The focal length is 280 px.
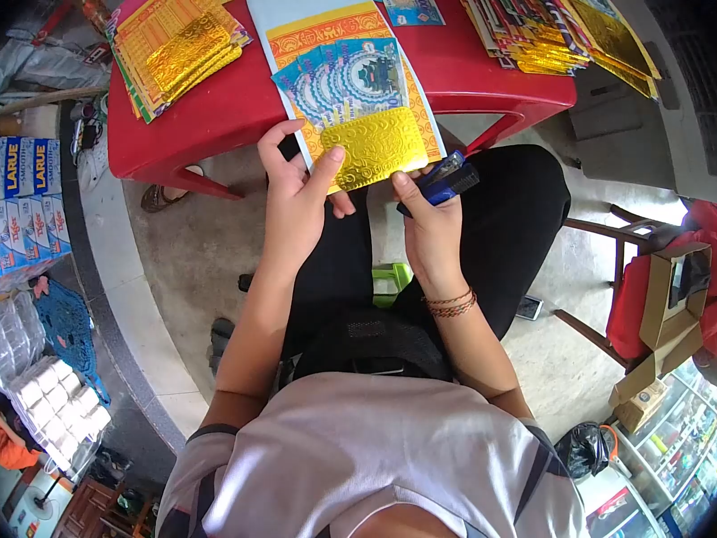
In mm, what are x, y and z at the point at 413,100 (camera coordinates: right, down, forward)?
(55, -167, 233)

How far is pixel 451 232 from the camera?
26.6 centimetres

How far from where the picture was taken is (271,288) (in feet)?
0.82

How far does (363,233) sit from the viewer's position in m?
0.38

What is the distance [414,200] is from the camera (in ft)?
0.86

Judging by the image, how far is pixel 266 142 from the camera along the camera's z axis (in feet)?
0.73

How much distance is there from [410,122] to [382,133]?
3.0cm

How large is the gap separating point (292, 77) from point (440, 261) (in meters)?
0.24

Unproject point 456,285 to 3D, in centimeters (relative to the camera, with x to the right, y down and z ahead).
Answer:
(10.4, 1.7, 28.2)

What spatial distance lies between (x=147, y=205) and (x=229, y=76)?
2.299 feet

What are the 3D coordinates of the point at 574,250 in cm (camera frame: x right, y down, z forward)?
(81.6, -7.8, 80.6)

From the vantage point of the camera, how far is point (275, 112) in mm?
234

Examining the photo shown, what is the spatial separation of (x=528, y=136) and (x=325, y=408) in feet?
3.08

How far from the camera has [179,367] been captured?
85.5 cm

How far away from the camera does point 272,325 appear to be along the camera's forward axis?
0.27 m

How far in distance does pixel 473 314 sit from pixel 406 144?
19.5 cm

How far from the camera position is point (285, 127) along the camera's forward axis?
228 millimetres

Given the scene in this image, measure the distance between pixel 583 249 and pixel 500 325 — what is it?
82.3 centimetres
